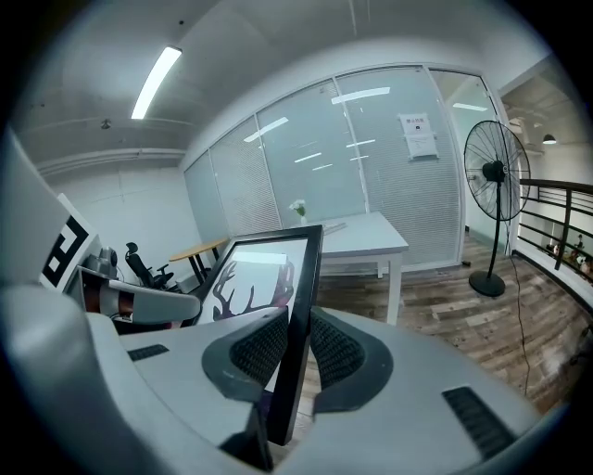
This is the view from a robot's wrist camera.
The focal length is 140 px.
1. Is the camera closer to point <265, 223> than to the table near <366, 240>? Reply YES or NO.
NO
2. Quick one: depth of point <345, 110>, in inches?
approx. 45.0 in
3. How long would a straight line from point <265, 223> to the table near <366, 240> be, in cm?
approx. 156.2 cm
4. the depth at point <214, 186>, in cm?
approx. 218.6 cm
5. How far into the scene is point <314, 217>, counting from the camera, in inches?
approx. 64.9 in
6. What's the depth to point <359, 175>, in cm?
approx. 131.5 cm
